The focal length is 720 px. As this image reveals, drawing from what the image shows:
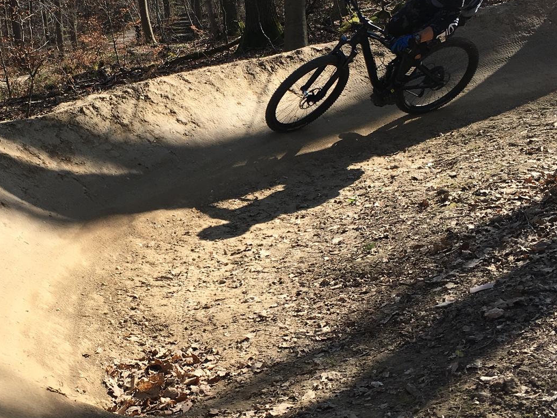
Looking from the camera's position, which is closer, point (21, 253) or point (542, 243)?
point (542, 243)

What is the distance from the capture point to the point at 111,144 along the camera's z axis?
9.56 metres

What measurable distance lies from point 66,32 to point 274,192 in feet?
57.9

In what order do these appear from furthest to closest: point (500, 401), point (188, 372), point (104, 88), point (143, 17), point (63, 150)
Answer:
point (143, 17) → point (104, 88) → point (63, 150) → point (188, 372) → point (500, 401)

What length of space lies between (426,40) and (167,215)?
12.6 feet

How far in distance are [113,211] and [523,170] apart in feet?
15.0

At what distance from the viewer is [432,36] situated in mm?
9179

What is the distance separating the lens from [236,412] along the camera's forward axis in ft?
17.2

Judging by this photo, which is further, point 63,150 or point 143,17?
point 143,17

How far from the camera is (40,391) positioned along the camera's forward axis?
17.1 feet

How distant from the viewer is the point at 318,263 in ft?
23.7

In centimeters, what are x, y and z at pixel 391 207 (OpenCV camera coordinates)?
(118, -2, 795)

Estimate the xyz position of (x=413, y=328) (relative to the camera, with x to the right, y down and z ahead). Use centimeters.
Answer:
(99, 90, 562)

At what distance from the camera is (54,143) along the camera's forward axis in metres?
9.09

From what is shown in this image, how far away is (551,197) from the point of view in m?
6.87

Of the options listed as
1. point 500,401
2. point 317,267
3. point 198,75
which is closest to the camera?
point 500,401

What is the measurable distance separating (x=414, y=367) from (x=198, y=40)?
17.8 meters

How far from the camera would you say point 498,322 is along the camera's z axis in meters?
5.32

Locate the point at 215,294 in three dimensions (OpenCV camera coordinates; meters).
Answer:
(-0.61, 0.83, 6.95)

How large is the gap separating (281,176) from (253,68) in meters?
2.88

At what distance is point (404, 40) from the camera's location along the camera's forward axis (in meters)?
9.41

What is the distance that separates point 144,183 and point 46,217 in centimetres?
158

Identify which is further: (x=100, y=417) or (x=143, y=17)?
(x=143, y=17)
